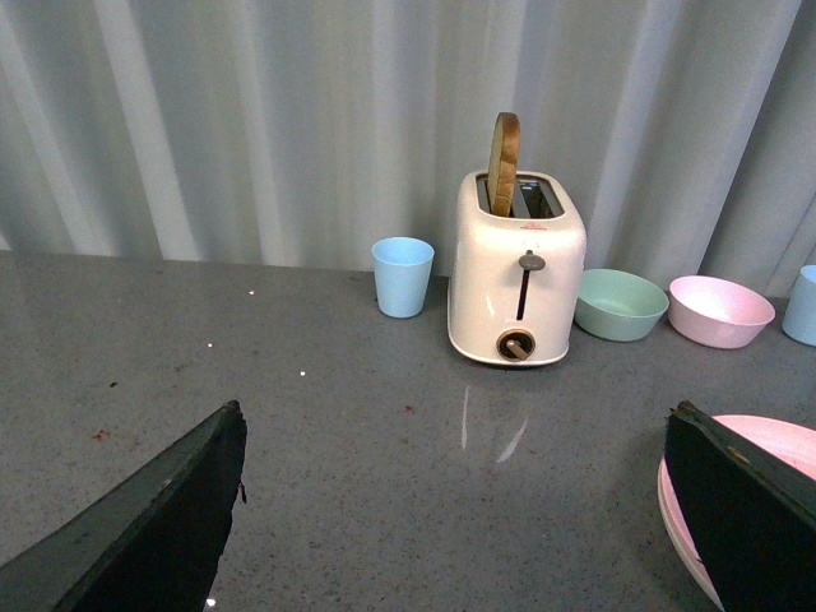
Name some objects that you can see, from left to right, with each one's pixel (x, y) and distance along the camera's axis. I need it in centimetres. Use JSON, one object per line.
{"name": "blue cup", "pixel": [398, 270], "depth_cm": 61.3}
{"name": "bread slice", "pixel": [501, 179], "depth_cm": 53.4}
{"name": "cream toaster", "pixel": [514, 284], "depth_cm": 51.0}
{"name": "green bowl", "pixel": [612, 305], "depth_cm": 70.9}
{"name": "pink bowl", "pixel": [709, 311], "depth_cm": 67.7}
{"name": "blue cup", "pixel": [800, 318], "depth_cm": 63.8}

